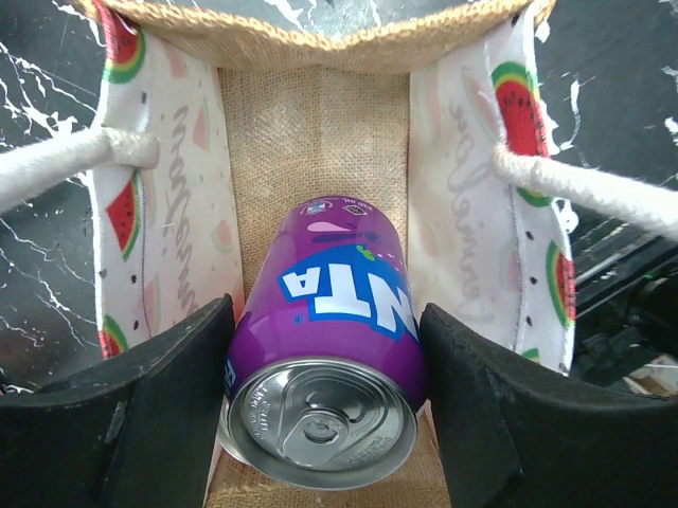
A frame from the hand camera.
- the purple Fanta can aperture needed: 5.6 centimetres.
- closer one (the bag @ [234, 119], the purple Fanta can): The purple Fanta can.
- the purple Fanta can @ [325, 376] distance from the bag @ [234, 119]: 20.3 centimetres.
